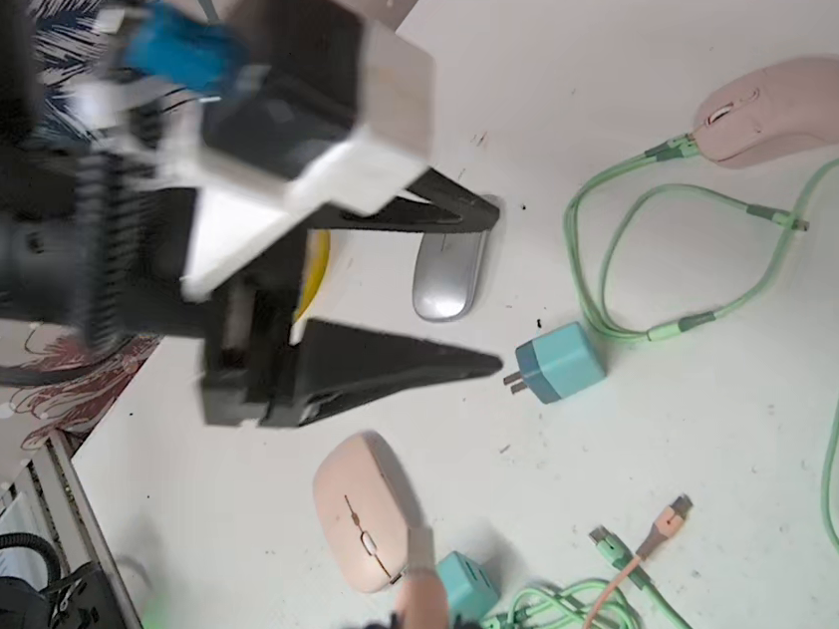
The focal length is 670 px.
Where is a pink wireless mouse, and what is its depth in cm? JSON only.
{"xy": [795, 105], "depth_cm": 43.0}
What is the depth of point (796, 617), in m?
0.33
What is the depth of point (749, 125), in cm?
44.4
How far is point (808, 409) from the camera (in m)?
0.37
